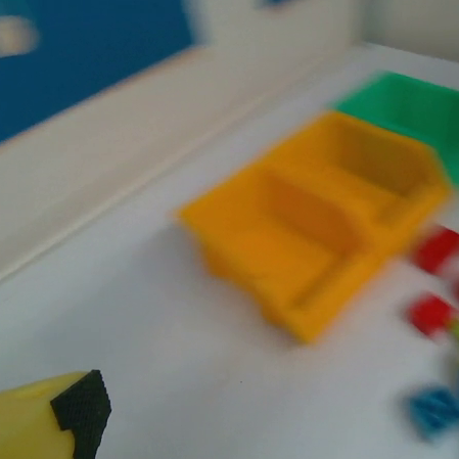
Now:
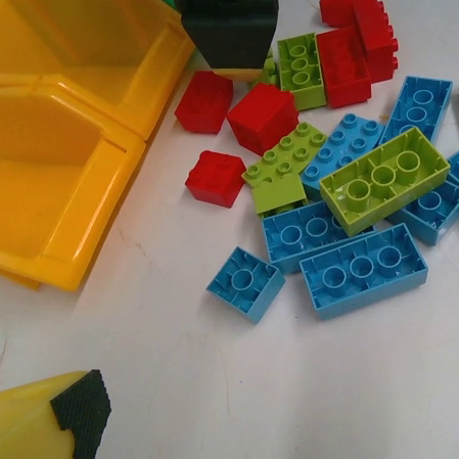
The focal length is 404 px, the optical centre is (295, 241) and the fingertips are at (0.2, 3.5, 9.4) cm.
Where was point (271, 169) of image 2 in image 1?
out of view
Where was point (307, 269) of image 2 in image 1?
out of view
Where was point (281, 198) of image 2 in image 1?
out of view
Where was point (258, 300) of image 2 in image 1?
[440, 429]
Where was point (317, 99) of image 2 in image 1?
out of view
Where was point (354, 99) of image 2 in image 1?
out of view
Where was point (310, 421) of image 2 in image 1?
out of view
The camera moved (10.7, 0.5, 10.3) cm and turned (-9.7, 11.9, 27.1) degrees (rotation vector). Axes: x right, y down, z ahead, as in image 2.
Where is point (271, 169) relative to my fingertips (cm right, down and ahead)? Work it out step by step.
In image 1: out of view, so can't triangulate
Depth ≈ 28.2 cm
Right of the camera = (x − centre x) × depth ÷ focal length = (271 − 295) × 28.2 ÷ 404 = -1.7 cm
Down from the camera = (y − centre y) × depth ÷ focal length = (169 − 241) × 28.2 ÷ 404 = -5.0 cm
From the fingertips = (right, down, depth) − fingertips = (-1.7, -5.0, 28.2) − (0.2, 3.5, 9.4) = (-1.9, -8.5, 18.8) cm
Would closing now pinch that exact spot? no
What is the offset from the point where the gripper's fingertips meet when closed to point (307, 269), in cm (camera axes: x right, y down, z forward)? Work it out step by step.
In image 1: out of view, so can't triangulate
Depth ≈ 23.2 cm
Right of the camera = (x − centre x) × depth ÷ focal length = (307 − 295) × 23.2 ÷ 404 = 0.7 cm
Down from the camera = (y − centre y) × depth ÷ focal length = (269 − 241) × 23.2 ÷ 404 = 1.6 cm
From the fingertips = (right, down, depth) − fingertips = (0.7, 1.6, 23.2) − (0.2, 3.5, 9.4) = (0.5, -1.9, 13.8) cm
Would closing now pinch that exact spot? no
